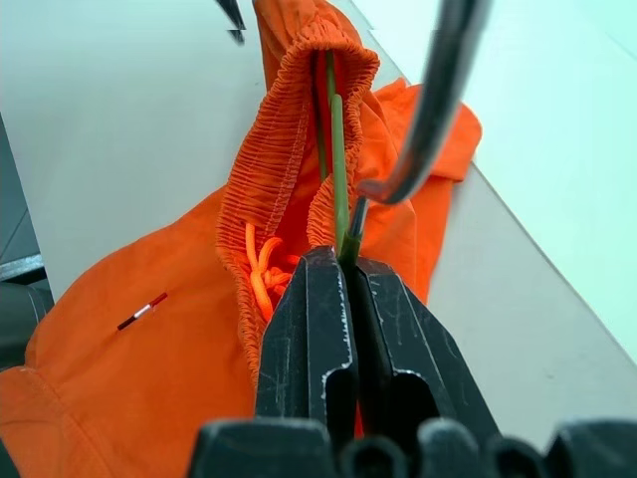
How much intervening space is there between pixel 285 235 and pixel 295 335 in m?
0.106

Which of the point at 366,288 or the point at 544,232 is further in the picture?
the point at 544,232

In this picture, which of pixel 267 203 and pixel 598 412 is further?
pixel 598 412

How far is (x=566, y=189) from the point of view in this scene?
1.012ft

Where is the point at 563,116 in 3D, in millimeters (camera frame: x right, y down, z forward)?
(225, -110, 347)

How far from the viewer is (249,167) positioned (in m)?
0.164

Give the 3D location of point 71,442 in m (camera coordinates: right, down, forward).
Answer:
(-0.130, 0.109, 0.208)

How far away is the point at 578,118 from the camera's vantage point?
34.7cm

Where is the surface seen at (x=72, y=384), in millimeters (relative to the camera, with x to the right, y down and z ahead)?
(-139, 85, 224)

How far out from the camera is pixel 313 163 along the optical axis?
16.7 cm

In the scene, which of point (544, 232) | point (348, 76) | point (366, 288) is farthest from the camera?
point (544, 232)

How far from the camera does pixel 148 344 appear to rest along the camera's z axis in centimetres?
25.0

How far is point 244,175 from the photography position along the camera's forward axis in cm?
16.5

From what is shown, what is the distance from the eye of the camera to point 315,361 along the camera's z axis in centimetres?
5.8

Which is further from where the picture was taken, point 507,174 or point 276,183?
point 507,174

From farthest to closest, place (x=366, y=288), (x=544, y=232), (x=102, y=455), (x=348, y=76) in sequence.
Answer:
(x=544, y=232) → (x=102, y=455) → (x=348, y=76) → (x=366, y=288)

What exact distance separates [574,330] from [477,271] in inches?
2.85

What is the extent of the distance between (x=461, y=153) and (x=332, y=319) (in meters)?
0.265

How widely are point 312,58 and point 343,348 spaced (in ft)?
0.391

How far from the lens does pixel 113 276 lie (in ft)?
0.884

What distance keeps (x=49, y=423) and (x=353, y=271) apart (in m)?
0.223

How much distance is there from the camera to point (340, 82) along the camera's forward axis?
15.0 centimetres

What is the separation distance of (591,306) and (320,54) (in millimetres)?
248
